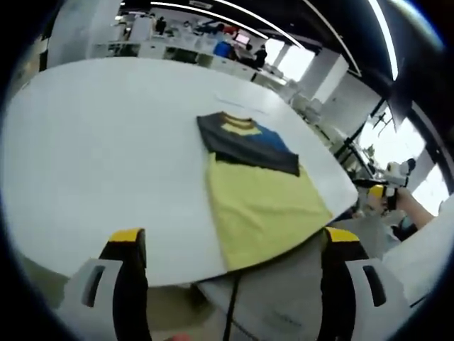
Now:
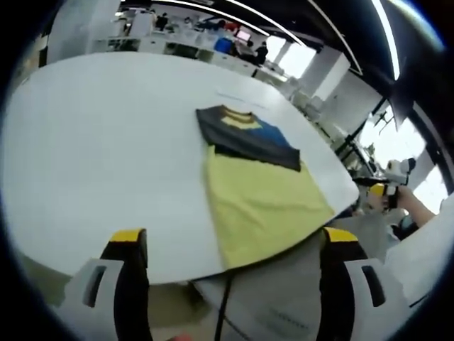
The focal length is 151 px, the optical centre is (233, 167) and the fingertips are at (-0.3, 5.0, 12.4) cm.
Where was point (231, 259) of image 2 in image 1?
[232, 262]
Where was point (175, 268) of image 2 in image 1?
[176, 270]
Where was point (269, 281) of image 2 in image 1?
[269, 283]
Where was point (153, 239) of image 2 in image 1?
[152, 241]
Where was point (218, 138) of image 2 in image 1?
[218, 145]
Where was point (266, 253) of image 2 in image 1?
[265, 255]
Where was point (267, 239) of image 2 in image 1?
[268, 242]
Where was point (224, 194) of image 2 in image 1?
[225, 200]
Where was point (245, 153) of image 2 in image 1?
[245, 159]
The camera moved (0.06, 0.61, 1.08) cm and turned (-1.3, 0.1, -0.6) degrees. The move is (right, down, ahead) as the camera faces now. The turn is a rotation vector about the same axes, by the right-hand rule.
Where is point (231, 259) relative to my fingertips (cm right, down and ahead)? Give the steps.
Same point in image 1: (232, 262)
Lens distortion: too large to triangulate
Depth: about 19.0 cm
Right of the camera: about -0.2 cm
Down from the camera: about 13.5 cm
From the fingertips = (right, down, depth) - fingertips = (-0.2, 13.5, 19.0) - (-0.3, 5.0, 12.4) = (0.1, 8.5, 6.6) cm
Between the fingers? no
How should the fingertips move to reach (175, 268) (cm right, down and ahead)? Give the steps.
Same point in image 1: (176, 270)
Lens distortion: too large to triangulate
Depth: about 15.3 cm
Right of the camera: about -7.5 cm
Down from the camera: about 13.1 cm
From the fingertips = (right, down, depth) - fingertips = (-7.5, 13.1, 15.3) - (-0.3, 5.0, 12.4) = (-7.2, 8.1, 2.9) cm
Between the fingers? no
